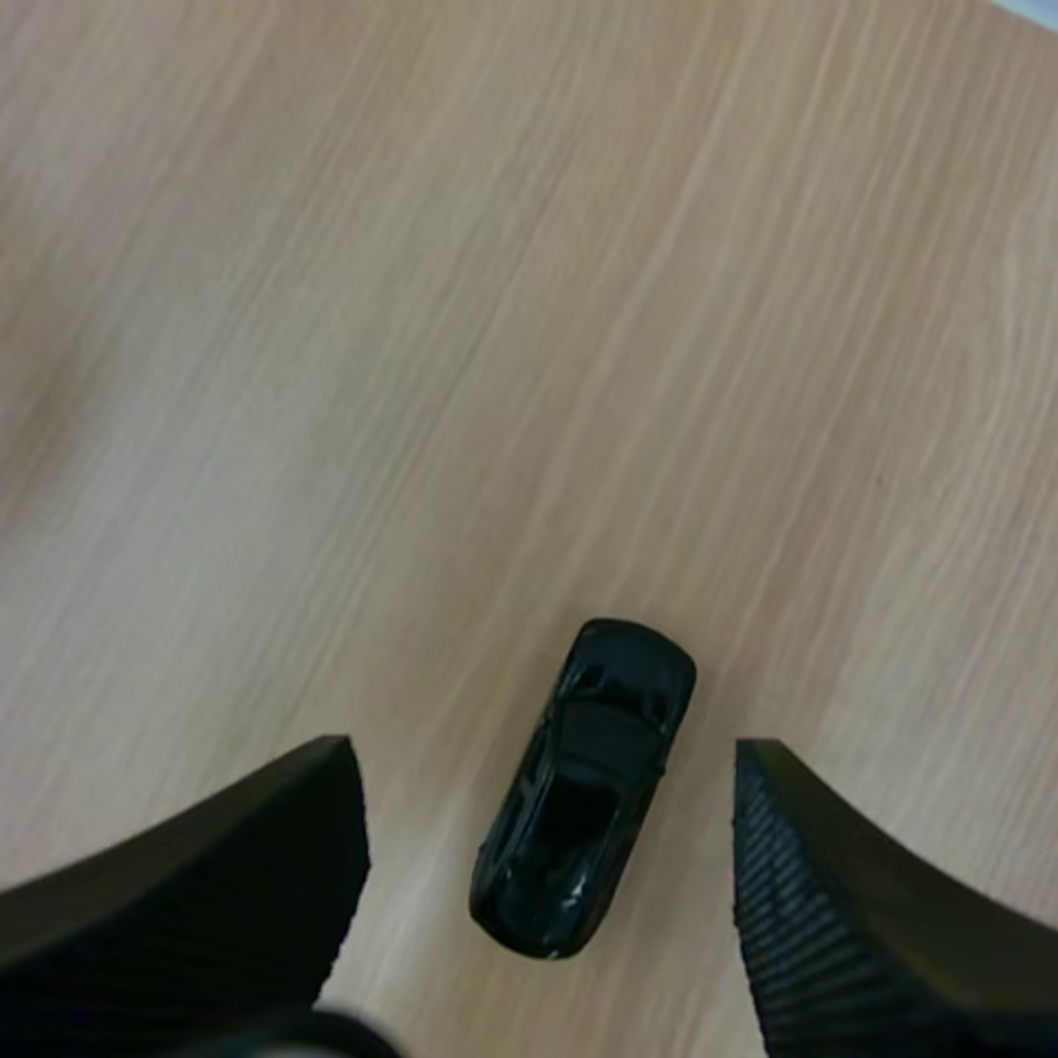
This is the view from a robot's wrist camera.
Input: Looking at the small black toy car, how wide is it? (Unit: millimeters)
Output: 26 millimeters.
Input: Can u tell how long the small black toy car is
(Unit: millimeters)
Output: 67 millimeters.
